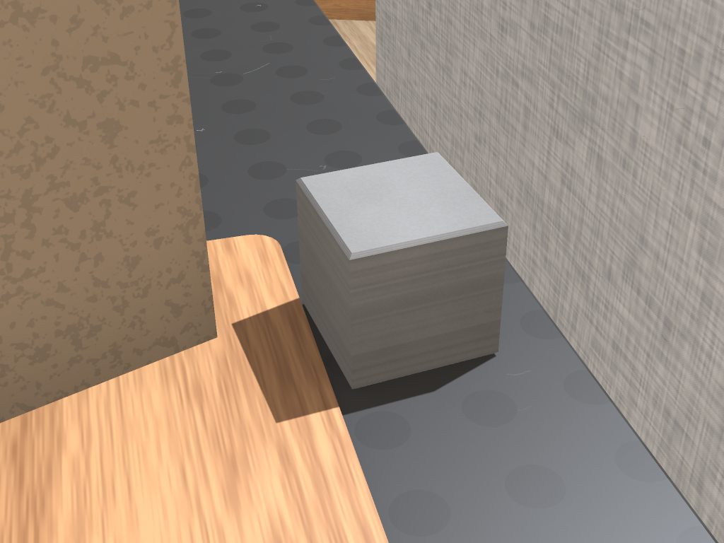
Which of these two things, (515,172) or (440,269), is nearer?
(440,269)

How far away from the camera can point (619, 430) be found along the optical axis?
0.871 feet

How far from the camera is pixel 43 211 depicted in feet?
0.81

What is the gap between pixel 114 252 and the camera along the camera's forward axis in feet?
0.86

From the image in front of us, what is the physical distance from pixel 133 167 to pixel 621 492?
0.473 ft

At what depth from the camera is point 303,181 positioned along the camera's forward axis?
287 mm

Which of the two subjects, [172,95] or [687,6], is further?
[687,6]

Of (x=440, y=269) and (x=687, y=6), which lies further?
(x=687, y=6)

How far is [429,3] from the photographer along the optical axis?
1.06m

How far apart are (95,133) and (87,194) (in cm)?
1.6

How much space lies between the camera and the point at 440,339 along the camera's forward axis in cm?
28.1

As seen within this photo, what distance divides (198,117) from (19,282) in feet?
0.62

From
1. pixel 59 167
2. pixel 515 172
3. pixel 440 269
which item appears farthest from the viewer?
pixel 515 172

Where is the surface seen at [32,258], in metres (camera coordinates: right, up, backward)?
(-0.081, 0.003, -0.249)

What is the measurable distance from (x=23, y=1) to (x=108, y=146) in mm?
41

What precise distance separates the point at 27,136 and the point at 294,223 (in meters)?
0.13

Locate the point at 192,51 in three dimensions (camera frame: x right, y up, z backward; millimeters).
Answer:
(-81, 105, -486)

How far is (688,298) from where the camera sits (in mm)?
666

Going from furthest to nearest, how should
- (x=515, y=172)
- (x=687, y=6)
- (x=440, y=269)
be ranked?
(x=515, y=172) → (x=687, y=6) → (x=440, y=269)

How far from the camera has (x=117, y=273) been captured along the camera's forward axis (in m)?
0.27

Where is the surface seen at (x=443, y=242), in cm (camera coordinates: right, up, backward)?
(2.1, 0.8, -26.3)

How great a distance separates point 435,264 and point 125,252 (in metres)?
0.08

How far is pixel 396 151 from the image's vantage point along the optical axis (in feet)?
1.30
